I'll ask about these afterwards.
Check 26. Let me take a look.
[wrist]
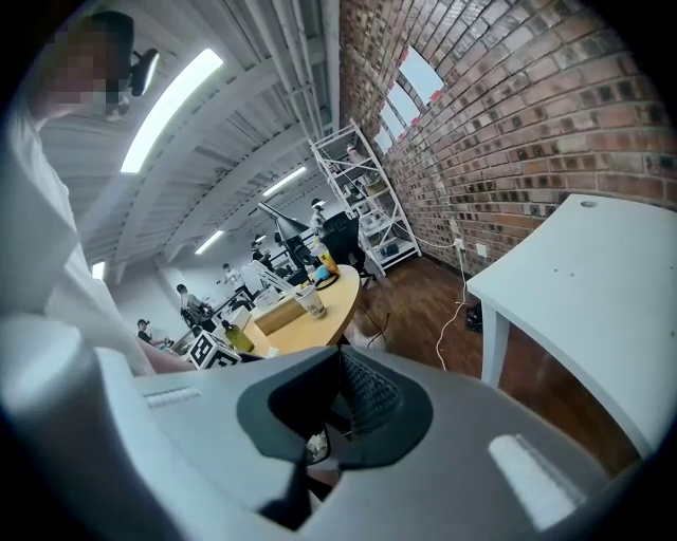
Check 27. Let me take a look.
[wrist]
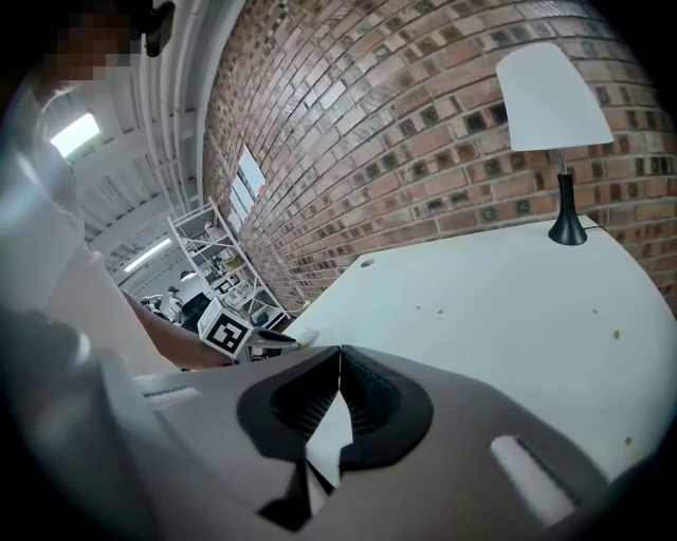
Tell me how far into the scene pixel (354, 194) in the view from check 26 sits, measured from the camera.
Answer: around 2.0 meters
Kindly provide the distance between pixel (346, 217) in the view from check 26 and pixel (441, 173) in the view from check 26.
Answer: around 1.1 meters
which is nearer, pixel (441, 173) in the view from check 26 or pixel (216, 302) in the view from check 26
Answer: pixel (441, 173) in the view from check 26
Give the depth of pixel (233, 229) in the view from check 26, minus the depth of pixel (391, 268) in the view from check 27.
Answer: 3.5 meters
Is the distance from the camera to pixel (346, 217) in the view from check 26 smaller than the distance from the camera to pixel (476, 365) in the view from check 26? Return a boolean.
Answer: false
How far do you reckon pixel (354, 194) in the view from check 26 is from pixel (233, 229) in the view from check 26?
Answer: around 3.8 meters
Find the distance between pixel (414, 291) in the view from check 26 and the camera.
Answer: around 1.5 meters
